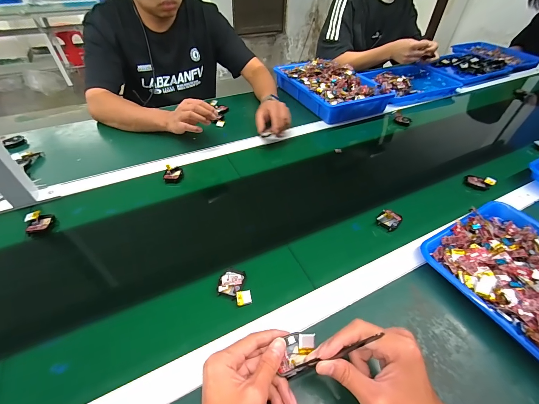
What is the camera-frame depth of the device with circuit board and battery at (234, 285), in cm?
39.3
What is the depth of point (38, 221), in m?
0.469
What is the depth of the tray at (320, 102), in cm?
87.3
